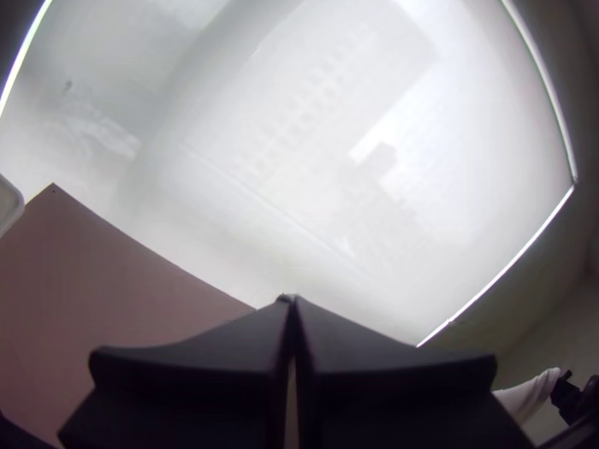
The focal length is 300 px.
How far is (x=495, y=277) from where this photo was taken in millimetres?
1112

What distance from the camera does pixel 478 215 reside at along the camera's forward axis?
92.4cm

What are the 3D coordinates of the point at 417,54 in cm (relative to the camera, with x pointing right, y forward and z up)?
(31.2, 63.9, 44.7)

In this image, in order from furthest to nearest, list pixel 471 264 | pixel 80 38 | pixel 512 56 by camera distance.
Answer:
pixel 471 264, pixel 512 56, pixel 80 38

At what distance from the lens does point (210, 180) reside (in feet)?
2.374

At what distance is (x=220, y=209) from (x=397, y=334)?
2.947 feet

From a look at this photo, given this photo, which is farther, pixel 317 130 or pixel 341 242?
pixel 341 242

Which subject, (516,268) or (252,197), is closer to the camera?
(252,197)

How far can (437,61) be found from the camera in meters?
0.653

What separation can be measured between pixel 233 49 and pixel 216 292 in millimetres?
600

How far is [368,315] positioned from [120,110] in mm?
1043

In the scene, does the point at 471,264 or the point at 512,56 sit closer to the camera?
the point at 512,56

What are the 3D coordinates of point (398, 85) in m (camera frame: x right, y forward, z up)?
(0.258, 0.677, 0.362)

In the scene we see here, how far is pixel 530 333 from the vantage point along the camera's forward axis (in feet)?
4.976

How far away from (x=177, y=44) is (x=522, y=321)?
2132 mm

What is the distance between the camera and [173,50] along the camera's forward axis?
553 mm

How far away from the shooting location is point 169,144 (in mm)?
661

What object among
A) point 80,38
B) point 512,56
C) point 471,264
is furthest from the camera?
point 471,264

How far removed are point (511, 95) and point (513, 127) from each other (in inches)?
4.54

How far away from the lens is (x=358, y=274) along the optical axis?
0.952m

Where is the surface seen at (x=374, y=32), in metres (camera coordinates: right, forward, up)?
(0.188, 0.602, 0.476)

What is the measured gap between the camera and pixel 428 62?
25.72 inches

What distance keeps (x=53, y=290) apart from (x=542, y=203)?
161.3 cm
